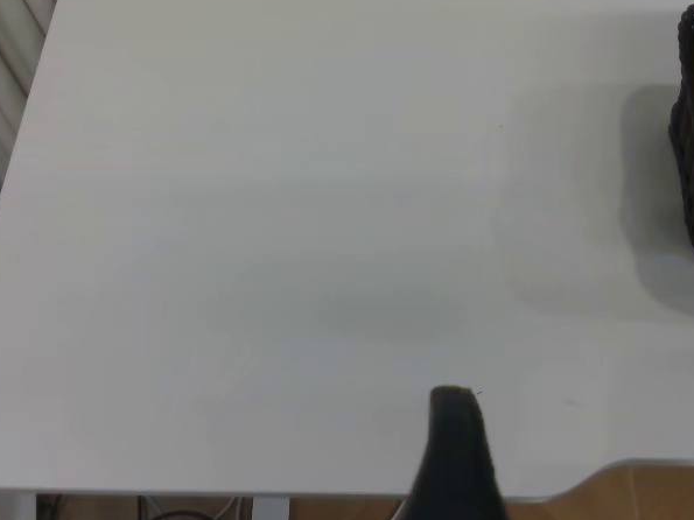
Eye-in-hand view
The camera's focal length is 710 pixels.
As for the surface at column 337, row 519 and the surface at column 506, row 194, the farther away is the surface at column 337, row 519.
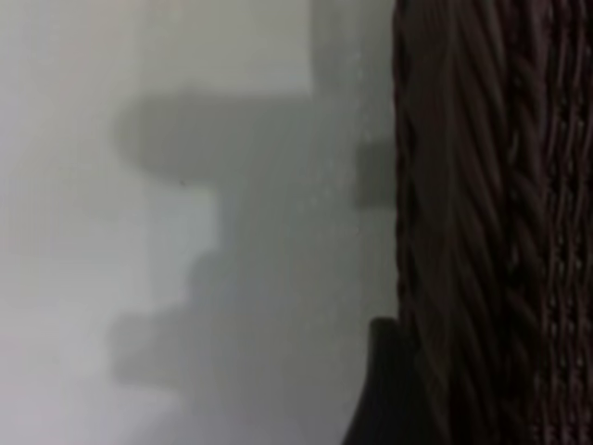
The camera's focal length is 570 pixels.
As for the surface at column 135, row 108 and the surface at column 414, row 388, the farther away is the surface at column 135, row 108.
